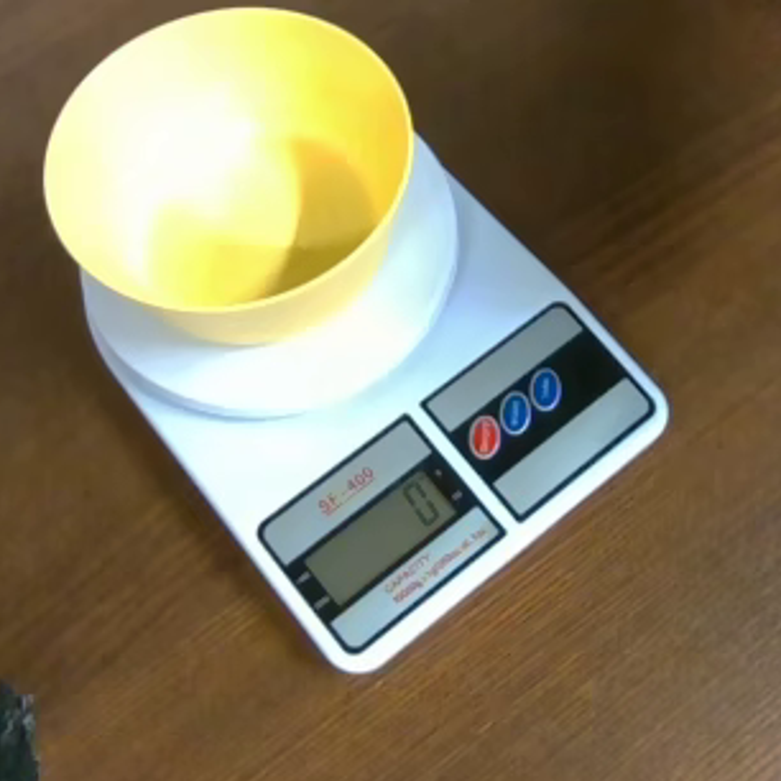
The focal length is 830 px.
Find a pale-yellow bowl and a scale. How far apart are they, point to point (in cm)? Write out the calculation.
Pale-yellow bowl: at (228, 164), depth: about 31.4 cm
Scale: at (391, 442), depth: about 29.6 cm
Gap in the image plane: about 12.3 cm
Depth gap = 31.4 - 29.6 = 1.8 cm
Straight-line distance = sqrt(gap in the image plane^2 + depth gap^2) = sqrt(12.3^2 + 1.8^2) = 12.4 cm
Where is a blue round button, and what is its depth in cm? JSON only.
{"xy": [544, 381], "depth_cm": 30.4}
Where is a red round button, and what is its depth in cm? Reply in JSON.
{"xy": [483, 435], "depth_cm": 29.8}
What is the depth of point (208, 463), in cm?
29.4
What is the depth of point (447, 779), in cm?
27.7
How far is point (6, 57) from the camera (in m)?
0.40
